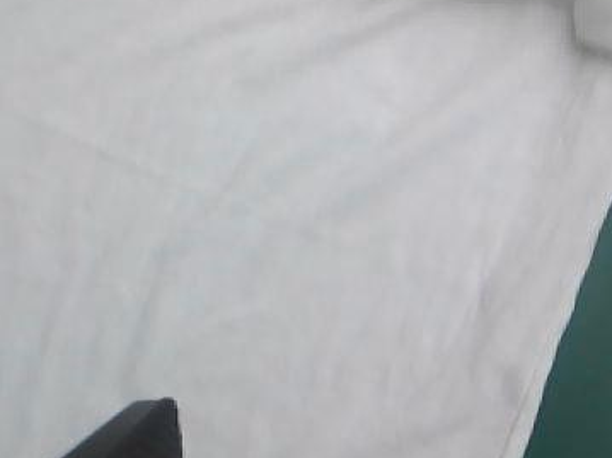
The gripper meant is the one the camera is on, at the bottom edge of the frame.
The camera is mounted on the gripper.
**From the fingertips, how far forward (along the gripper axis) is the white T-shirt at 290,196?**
Around 24.9 cm

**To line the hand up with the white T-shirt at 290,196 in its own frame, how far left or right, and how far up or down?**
Left 4.8 cm and down 4.2 cm

